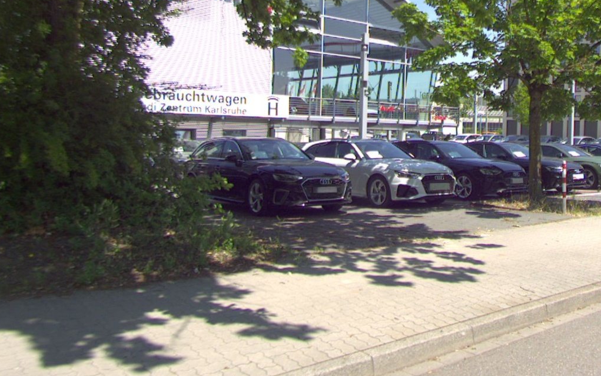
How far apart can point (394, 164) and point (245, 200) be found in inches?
120

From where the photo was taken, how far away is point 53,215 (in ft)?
20.3

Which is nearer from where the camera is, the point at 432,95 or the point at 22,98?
the point at 22,98

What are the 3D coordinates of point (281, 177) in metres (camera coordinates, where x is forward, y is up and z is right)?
(10.23, 0.19, -0.30)

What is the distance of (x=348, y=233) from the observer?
803 cm

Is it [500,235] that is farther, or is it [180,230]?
[500,235]

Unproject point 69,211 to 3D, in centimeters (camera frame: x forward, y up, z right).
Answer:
(612, -21, -225)

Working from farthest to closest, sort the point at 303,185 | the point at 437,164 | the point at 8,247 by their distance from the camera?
the point at 437,164, the point at 303,185, the point at 8,247

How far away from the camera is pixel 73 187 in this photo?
6399 mm

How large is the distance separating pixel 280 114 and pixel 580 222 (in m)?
19.7

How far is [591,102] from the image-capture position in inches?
483

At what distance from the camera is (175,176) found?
702cm

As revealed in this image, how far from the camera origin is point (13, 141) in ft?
19.4

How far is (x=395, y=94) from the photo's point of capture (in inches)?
1441

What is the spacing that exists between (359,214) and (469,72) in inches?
153

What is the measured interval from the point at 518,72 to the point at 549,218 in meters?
3.51

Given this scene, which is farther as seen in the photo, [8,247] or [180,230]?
[180,230]

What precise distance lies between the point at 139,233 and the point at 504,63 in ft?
34.8

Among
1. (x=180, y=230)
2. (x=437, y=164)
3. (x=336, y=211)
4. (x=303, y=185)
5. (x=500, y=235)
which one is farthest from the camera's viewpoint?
(x=437, y=164)

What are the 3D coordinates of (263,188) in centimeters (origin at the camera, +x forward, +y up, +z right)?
(1034, 0, -61)

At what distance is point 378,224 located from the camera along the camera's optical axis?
878 cm

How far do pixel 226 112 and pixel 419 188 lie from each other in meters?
16.0

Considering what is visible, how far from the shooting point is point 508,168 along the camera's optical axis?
43.1ft
